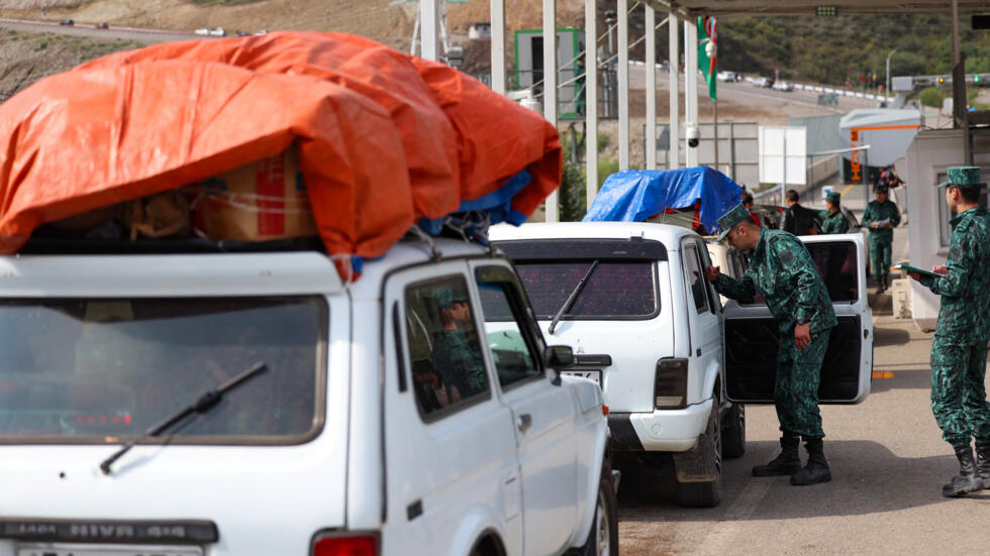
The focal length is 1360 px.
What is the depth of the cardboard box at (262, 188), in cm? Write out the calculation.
Endpoints: (193, 208), (310, 208)
Physical size ≈ 34.3 cm
Apparent size = 310 - 193 = 117 px
Depth = focal length * physical size / apparent size = 1360 * 34.3 / 117 = 398.7 cm
